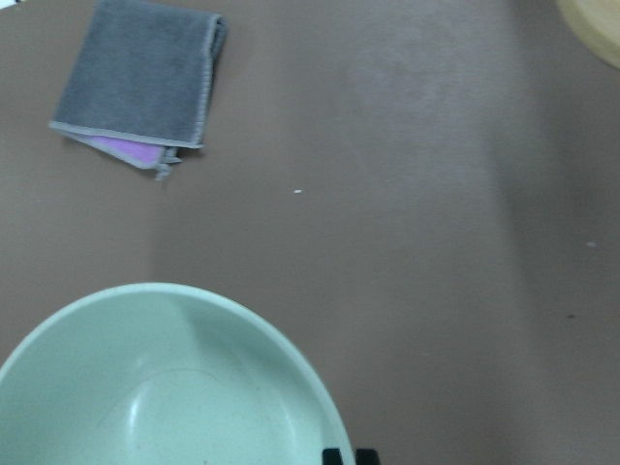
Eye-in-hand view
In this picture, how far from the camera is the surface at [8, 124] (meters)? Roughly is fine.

0.39 meters

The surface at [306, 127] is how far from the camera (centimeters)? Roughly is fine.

32 centimeters

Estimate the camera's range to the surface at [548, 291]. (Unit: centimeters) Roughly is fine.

26 centimeters

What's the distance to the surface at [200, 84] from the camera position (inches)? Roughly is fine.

13 inches

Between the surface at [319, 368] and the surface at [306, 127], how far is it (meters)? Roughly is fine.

0.17 meters

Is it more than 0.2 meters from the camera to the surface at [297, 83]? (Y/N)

Y

